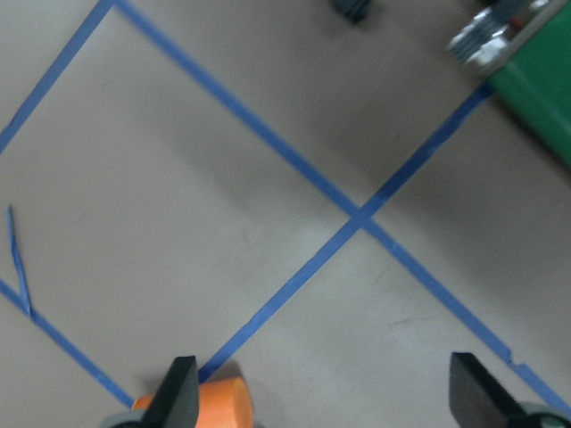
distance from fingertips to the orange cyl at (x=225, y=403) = 15.9 centimetres
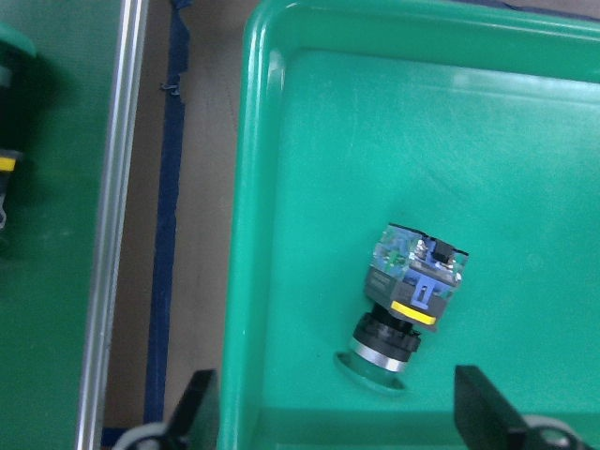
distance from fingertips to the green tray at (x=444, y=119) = 15.7 centimetres
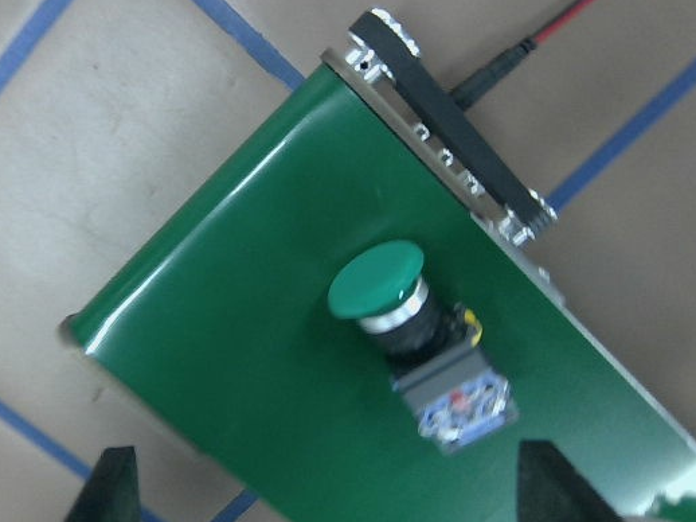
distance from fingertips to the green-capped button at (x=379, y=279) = 8.9 centimetres
